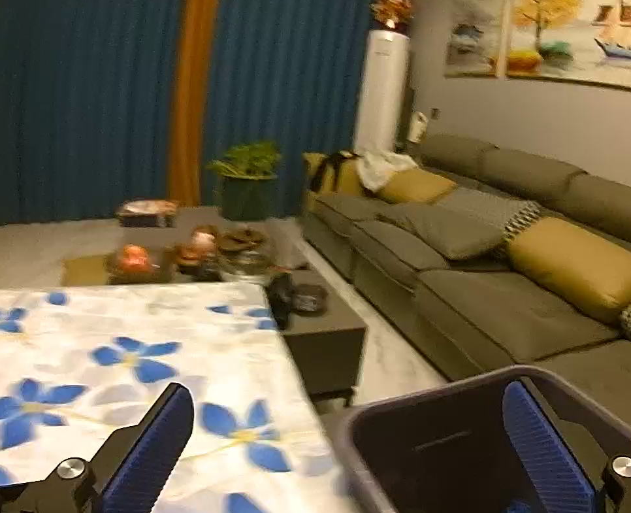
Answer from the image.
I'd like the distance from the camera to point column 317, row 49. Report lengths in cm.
It's roughly 304 cm from the lens.
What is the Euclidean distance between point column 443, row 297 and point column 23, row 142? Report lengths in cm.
It's about 318 cm.
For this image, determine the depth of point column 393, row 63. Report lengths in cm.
Close to 292 cm.
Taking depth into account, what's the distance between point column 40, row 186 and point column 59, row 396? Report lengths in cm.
approx 313 cm
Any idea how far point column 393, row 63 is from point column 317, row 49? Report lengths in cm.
I'd say 64 cm.
